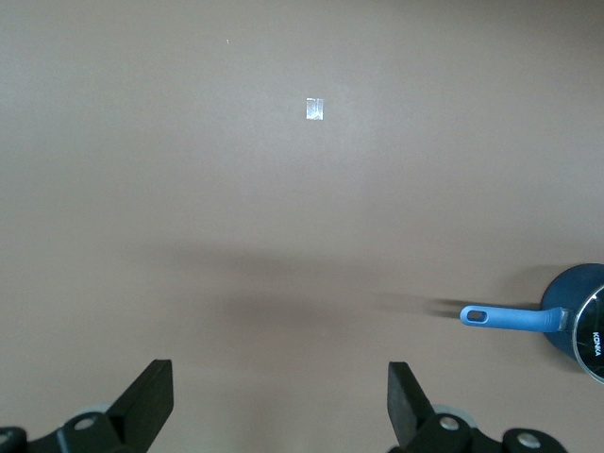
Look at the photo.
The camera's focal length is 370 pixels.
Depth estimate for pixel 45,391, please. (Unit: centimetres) about 59.9 centimetres
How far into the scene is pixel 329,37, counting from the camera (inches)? about 20.8 inches
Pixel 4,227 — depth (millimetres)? about 560 millimetres
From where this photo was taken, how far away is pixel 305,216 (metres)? about 0.567 metres
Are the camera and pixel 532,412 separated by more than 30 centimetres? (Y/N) Y
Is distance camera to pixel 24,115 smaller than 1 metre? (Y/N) Y
